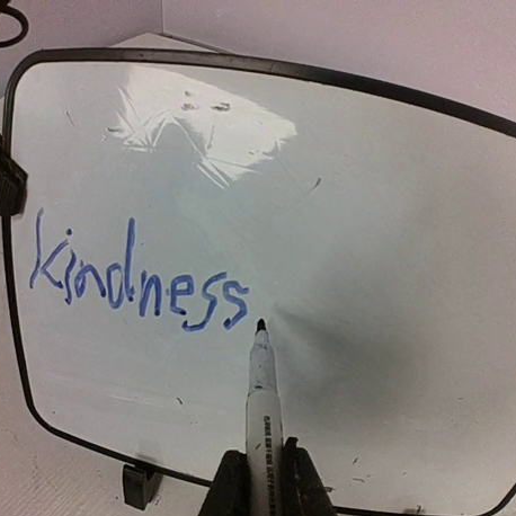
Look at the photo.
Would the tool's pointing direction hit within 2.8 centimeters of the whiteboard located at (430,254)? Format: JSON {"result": false}
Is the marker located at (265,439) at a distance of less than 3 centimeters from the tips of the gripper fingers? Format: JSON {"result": true}
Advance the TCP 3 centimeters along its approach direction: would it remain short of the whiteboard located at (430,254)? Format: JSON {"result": true}
